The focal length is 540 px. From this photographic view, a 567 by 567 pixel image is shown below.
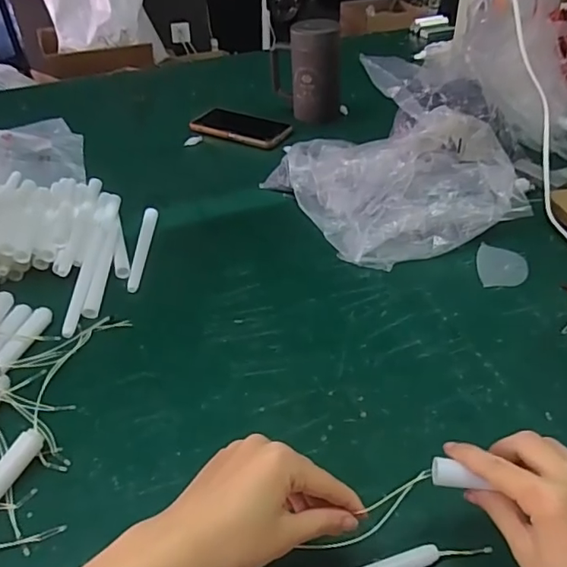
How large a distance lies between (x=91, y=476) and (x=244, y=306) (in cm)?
22.9

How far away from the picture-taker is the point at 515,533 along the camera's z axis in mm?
316

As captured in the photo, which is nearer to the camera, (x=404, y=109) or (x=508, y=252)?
(x=508, y=252)

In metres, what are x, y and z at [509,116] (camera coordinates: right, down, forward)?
(0.348, -0.257, 0.827)

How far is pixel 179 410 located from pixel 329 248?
0.909 ft

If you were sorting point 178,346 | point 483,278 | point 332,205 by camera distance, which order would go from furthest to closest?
point 332,205 → point 483,278 → point 178,346

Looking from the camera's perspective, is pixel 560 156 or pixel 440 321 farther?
pixel 560 156

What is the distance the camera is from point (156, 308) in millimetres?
592

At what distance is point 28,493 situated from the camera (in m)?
0.43

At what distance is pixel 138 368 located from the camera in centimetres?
52.2

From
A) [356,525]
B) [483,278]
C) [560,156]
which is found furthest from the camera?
[560,156]

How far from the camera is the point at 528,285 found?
1.956 feet

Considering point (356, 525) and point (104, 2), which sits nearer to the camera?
point (356, 525)

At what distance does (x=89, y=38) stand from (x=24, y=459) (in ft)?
7.70

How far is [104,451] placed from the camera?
45.6cm

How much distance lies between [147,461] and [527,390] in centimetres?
34.3

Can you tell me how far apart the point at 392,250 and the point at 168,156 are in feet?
1.37

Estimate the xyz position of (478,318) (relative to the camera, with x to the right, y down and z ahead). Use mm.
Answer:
(203, 37, 561)

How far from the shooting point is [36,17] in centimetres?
239.6

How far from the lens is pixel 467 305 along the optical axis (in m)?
0.58

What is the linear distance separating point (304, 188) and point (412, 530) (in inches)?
18.35

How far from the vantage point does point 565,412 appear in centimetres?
47.3

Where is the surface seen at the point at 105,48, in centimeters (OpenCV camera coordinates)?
(-80.9, -106.8, 243.8)
